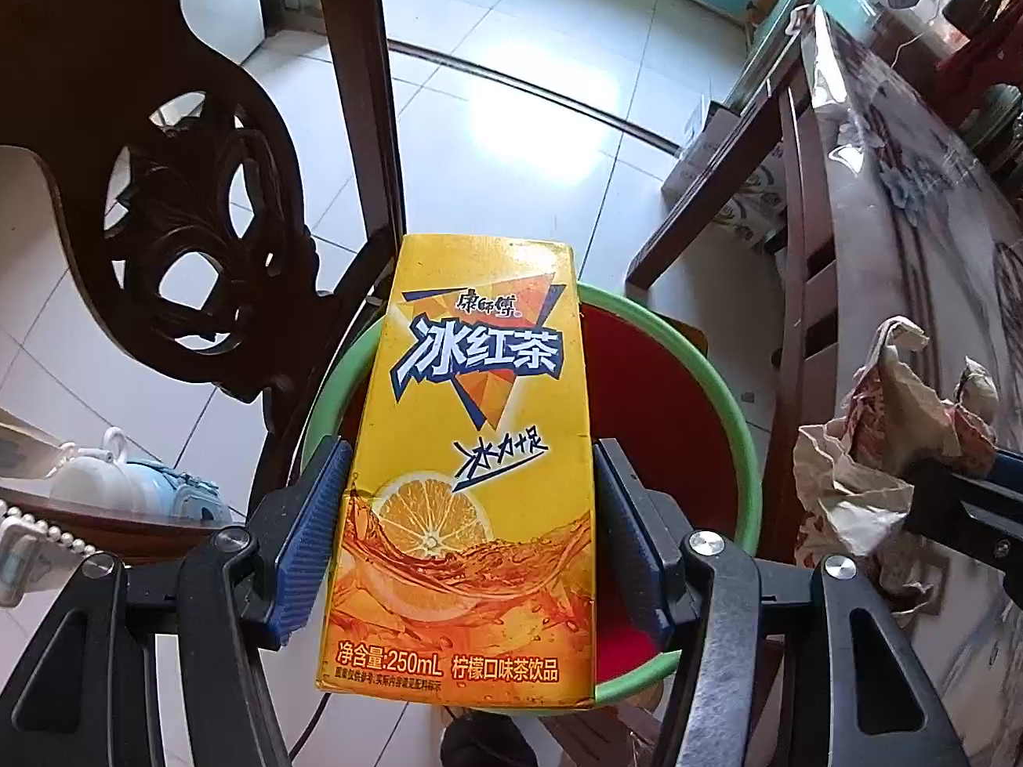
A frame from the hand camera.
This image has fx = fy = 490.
the yellow iced-tea carton real width: 5 cm.
